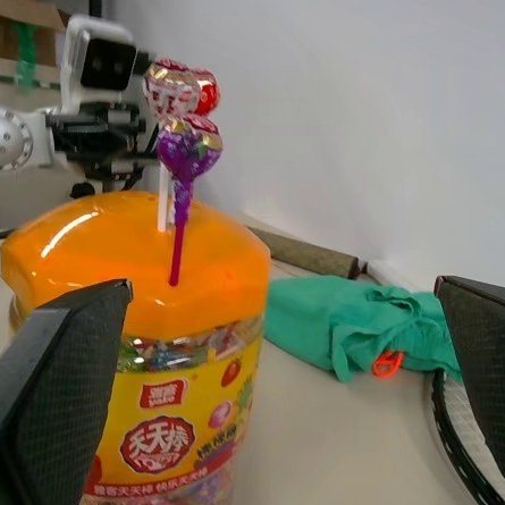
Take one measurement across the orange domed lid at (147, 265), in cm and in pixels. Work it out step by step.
Physical size ≈ 12.5 cm
Edge pixels: (7, 240), (267, 287)
Apparent size = √((267 − 7)² + (287 − 240)²) = 264 px
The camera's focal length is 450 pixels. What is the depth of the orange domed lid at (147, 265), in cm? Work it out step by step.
Distance = focal length × physical size ÷ apparent size = 450 × 12.5 ÷ 264 = 21.3 cm
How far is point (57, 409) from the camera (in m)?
0.065
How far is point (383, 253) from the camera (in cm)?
82.3
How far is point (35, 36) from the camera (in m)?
1.149
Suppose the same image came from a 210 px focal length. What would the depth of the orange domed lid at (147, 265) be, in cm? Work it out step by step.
Distance = focal length × physical size ÷ apparent size = 210 × 12.5 ÷ 264 = 9.9 cm
